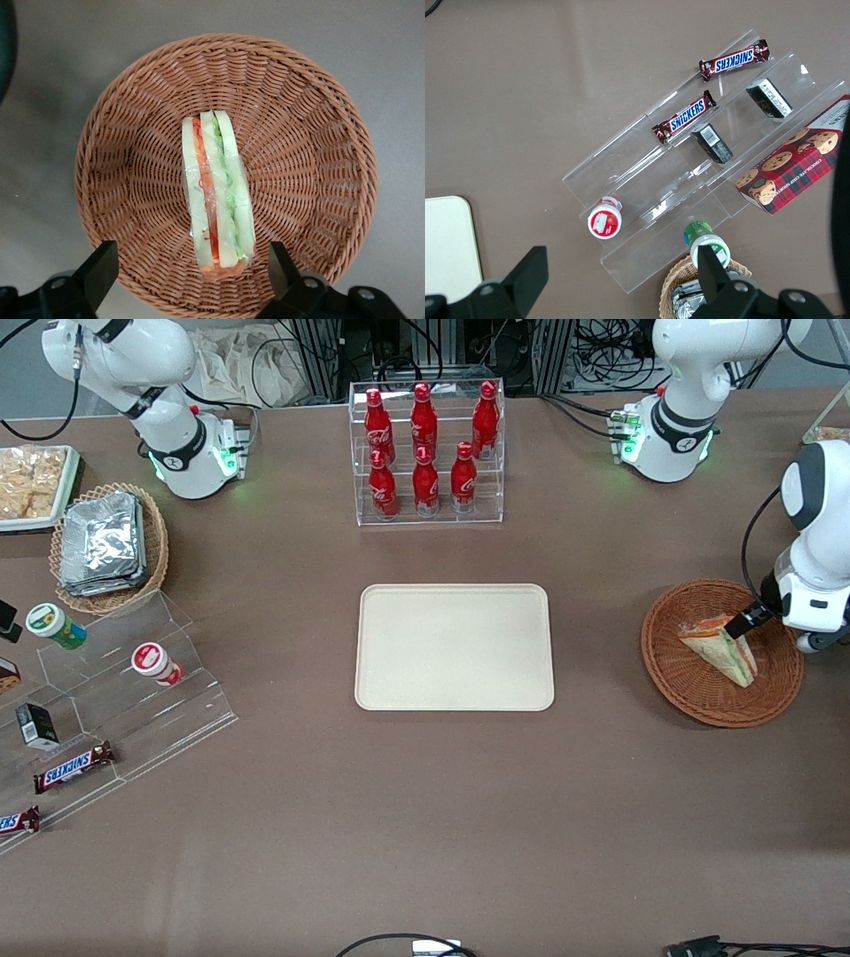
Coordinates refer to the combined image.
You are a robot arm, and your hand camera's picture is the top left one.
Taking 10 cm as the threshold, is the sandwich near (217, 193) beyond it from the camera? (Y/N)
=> Y
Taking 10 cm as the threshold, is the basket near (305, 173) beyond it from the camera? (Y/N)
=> Y
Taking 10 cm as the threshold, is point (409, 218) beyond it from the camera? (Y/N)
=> Y
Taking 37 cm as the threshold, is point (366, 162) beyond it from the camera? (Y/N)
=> N
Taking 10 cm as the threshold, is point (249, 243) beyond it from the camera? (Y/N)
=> Y
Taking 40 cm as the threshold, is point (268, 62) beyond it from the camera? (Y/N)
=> N
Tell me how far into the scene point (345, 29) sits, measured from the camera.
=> Somewhere near 26.7 cm.
